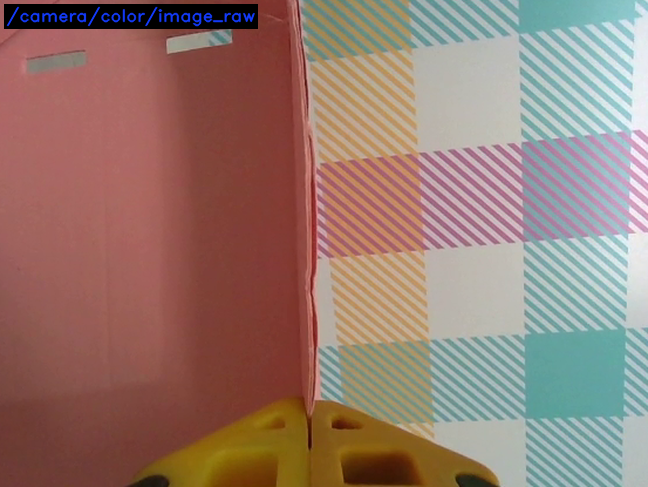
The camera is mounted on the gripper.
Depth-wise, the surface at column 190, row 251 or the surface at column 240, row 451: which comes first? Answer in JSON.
{"estimate": "surface at column 240, row 451"}

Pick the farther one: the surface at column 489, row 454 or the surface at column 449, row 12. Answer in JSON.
{"estimate": "surface at column 489, row 454"}

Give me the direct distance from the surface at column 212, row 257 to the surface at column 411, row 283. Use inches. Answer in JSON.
{"estimate_in": 11.9}

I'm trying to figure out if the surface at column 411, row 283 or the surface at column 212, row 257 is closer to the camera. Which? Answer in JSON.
{"estimate": "surface at column 212, row 257"}

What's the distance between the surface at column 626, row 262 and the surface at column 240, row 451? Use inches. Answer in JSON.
{"estimate_in": 17.0}

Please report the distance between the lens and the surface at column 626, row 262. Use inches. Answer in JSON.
{"estimate_in": 16.0}

